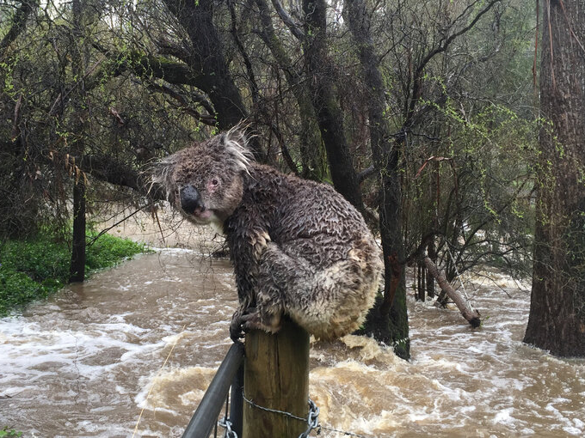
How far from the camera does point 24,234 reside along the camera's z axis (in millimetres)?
12673

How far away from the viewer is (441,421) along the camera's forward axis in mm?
6101

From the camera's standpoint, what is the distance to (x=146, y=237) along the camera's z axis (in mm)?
19861

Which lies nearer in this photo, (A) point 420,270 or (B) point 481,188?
(B) point 481,188

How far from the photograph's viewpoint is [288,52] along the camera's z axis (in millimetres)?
7155

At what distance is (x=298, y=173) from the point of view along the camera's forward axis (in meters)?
6.93

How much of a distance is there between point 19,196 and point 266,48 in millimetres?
3713

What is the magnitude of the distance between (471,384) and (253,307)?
19.3 feet

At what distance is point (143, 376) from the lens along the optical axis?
735cm

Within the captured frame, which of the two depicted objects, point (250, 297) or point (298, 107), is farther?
point (298, 107)

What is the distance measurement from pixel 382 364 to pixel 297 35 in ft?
13.1

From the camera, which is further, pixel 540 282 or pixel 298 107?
pixel 540 282

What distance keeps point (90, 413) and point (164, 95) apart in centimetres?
388

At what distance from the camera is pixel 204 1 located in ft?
19.8

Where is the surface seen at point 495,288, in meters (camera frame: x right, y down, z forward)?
(4.56, 1.58, 13.66)

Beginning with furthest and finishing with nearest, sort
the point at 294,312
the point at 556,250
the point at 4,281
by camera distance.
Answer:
1. the point at 4,281
2. the point at 556,250
3. the point at 294,312

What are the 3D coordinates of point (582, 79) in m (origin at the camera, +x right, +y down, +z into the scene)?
(3.89, -1.89, 8.27)

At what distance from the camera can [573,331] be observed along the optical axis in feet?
27.4

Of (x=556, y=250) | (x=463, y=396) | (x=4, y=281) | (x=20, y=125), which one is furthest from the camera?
(x=4, y=281)

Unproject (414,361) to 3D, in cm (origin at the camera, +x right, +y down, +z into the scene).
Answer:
(158, 187, 784)

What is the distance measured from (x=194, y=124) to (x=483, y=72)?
5389 mm

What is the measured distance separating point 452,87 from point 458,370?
3635mm

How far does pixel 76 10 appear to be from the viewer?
6.85 meters
